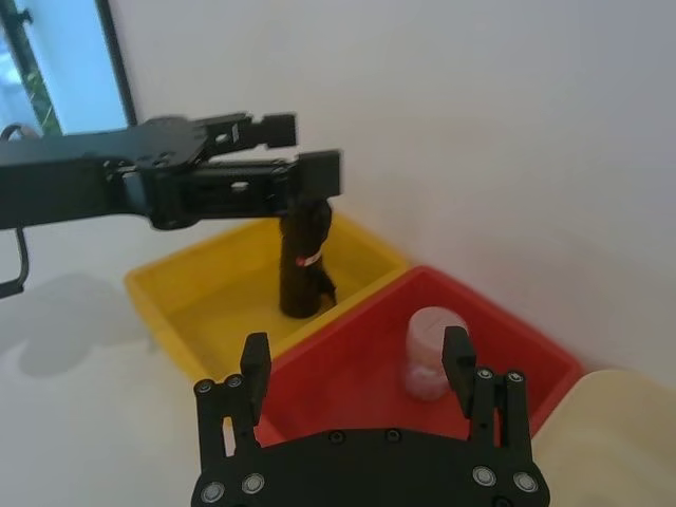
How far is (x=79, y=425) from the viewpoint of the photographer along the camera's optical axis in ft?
1.186

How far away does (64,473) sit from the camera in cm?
33.3

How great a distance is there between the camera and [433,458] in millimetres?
105

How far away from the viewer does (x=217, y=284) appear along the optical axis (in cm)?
48.5

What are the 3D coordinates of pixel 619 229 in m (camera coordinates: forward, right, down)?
(0.309, 0.210, -0.018)

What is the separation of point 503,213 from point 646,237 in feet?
0.354

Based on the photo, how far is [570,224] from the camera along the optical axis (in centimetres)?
33.3

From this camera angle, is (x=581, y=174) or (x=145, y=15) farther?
(x=145, y=15)

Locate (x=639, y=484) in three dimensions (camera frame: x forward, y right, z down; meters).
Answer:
(0.339, 0.246, 0.190)

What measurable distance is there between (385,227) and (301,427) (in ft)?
0.767

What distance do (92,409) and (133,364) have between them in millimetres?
51

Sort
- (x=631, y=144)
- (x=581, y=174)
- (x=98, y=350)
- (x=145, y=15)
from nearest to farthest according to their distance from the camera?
1. (x=631, y=144)
2. (x=581, y=174)
3. (x=98, y=350)
4. (x=145, y=15)

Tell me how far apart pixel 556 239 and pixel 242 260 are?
332mm

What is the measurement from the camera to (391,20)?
0.363 m

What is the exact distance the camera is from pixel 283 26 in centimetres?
45.4

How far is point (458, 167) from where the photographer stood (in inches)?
15.00

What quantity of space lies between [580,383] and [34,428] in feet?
1.512

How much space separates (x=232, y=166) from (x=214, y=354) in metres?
0.311

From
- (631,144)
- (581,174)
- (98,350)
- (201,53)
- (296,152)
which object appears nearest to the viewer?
(631,144)

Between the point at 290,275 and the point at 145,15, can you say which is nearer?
the point at 290,275

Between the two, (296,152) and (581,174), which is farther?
(296,152)

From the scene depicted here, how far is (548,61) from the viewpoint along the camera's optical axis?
29.4 cm

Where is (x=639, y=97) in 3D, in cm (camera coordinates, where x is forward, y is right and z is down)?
(26.7, 19.4, -10.1)
